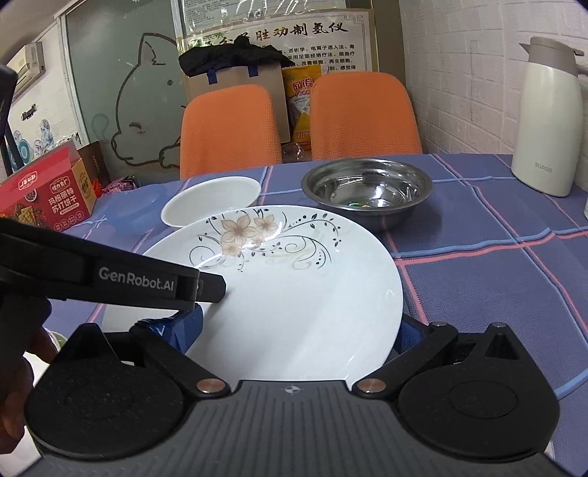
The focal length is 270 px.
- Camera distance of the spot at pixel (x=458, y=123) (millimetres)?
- 731 millimetres.
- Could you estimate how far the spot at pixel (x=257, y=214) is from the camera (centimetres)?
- 20.1 centimetres.
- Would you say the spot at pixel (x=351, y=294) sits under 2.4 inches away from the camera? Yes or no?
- No.
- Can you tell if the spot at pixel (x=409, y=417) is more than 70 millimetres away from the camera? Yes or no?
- No.
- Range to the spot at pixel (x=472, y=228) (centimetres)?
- 25.9 centimetres.
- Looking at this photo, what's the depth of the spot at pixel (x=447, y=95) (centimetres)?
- 75.1 centimetres.
